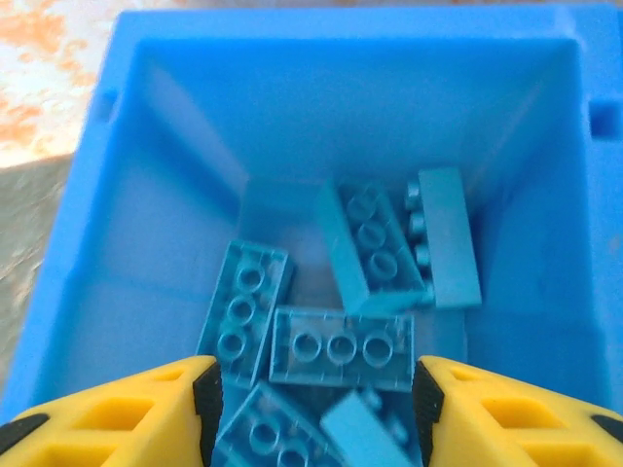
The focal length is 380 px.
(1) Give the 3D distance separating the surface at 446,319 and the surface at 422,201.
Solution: The surface at 422,201 lies at a distance from the surface at 446,319 of about 2.3 inches.
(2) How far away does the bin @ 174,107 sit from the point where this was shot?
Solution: The distance from the camera to the bin @ 174,107 is 5.6 inches.
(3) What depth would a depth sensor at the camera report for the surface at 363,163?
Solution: The z-distance from the camera to the surface at 363,163 is 7.1 inches.
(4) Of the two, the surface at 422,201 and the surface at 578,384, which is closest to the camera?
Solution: The surface at 422,201 and the surface at 578,384 differ in depth, and the closer of them is the surface at 578,384.
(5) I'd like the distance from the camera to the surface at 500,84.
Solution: The surface at 500,84 is at a depth of 4.8 inches.
